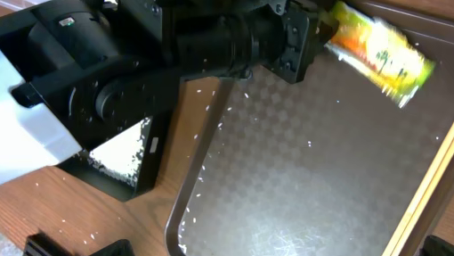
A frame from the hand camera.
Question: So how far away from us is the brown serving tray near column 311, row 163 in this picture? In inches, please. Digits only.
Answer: 13.9

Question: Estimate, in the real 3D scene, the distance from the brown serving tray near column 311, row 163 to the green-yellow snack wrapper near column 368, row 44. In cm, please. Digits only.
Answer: 14.9

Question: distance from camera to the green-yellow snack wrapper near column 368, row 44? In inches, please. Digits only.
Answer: 12.5

